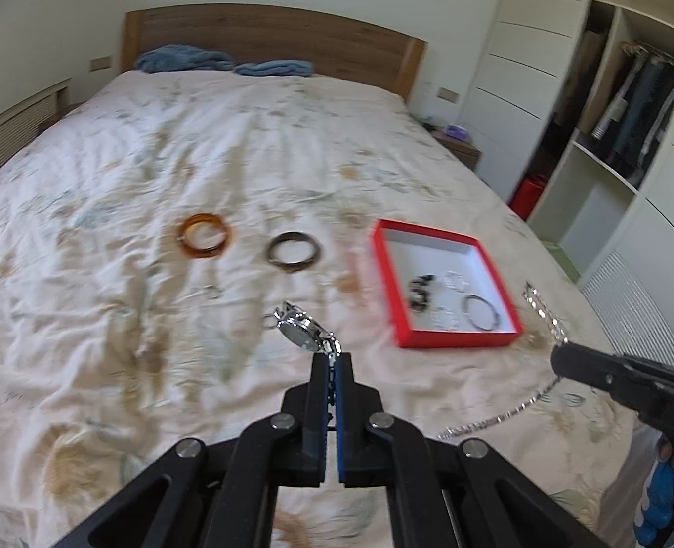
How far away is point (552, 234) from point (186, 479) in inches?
84.97

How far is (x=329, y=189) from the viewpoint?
581mm

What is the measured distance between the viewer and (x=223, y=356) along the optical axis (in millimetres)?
292

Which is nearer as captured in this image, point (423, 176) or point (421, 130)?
point (423, 176)

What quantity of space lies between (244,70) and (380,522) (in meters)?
1.62

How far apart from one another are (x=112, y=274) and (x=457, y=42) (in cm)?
227.9

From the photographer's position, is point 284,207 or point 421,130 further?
point 421,130

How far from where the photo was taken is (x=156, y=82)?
99.2 cm

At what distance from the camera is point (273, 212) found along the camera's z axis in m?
0.49

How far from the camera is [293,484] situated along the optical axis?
2.60 inches

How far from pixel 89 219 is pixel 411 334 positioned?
1.632 ft

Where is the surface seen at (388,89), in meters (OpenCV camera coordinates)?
(0.330, -1.185, 1.671)

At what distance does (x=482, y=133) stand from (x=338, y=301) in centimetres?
195.9

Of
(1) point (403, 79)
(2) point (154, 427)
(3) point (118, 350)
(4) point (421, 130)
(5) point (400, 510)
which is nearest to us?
(5) point (400, 510)

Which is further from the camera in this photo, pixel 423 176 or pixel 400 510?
pixel 423 176

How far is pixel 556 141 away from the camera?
50.28 inches

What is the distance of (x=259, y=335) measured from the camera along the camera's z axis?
0.33 m

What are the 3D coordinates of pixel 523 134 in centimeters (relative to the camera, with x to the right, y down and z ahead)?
(109.8, -82.6, 140.6)

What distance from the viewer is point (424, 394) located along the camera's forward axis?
312mm

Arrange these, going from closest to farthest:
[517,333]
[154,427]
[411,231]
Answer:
[154,427], [517,333], [411,231]

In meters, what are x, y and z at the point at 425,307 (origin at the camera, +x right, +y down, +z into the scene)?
(0.124, 0.046, 0.410)

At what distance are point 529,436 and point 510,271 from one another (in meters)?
0.34

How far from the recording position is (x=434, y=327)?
38.9 cm
